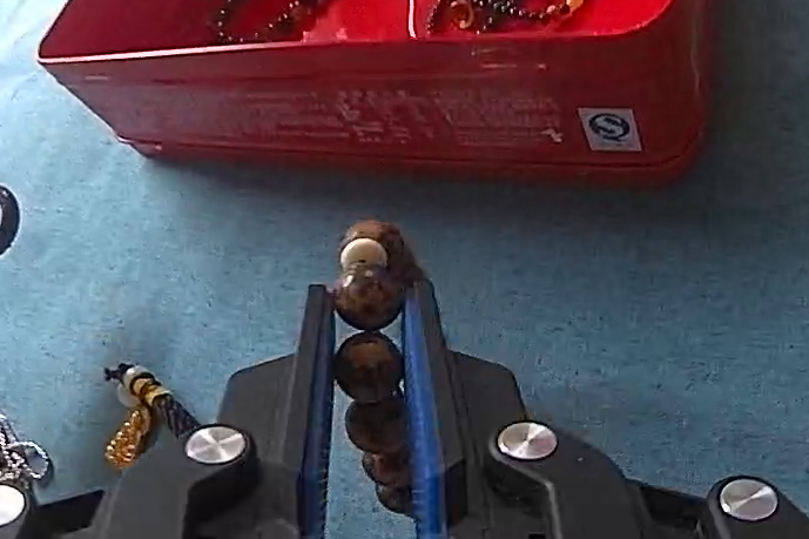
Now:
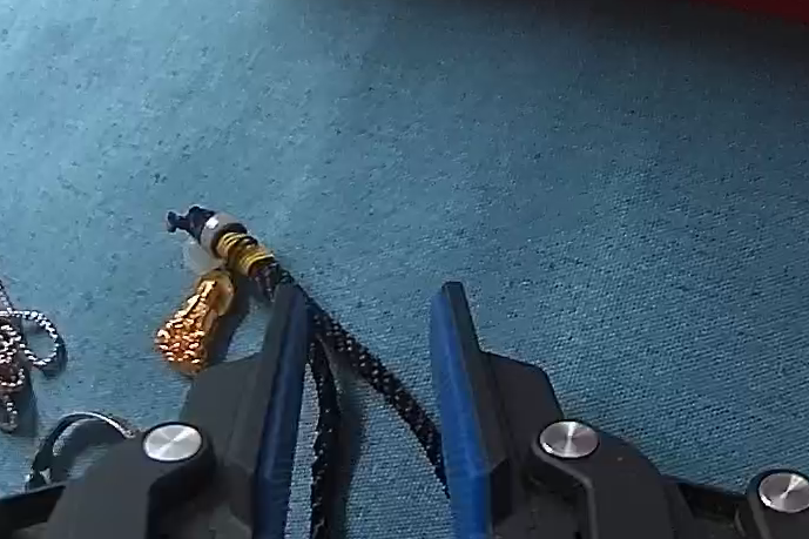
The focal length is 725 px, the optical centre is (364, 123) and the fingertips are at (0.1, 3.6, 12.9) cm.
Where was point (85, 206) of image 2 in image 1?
[60, 367]
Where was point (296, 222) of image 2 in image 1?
[187, 368]
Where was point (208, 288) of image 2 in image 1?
[135, 416]
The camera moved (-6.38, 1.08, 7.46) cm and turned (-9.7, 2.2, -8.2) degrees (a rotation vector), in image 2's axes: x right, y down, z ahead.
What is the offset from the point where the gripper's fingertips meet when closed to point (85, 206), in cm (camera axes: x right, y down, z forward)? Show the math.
Same point in image 1: (60, 367)
Lens distortion: too large to triangulate
Depth ~ 19.7 cm
Right of the camera ~ -8.0 cm
Down from the camera ~ 2.4 cm
From the fingertips = (right, down, depth) - fingertips = (-8.0, 2.4, 19.7) - (0.1, 3.6, 12.9) = (-8.1, -1.2, 6.8) cm
Between the fingers? no
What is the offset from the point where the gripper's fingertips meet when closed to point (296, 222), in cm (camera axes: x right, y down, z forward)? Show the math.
Same point in image 1: (187, 368)
Lens distortion: too large to triangulate
Depth ~ 17.2 cm
Right of the camera = (x - centre x) * depth / focal length = (296 - 364) * 17.2 / 725 = -1.6 cm
Down from the camera = (y - centre y) * depth / focal length = (222 - 123) * 17.2 / 725 = 2.3 cm
From the fingertips = (right, down, depth) - fingertips = (-1.6, 2.3, 17.2) - (0.1, 3.6, 12.9) = (-1.7, -1.3, 4.3) cm
Between the fingers? no
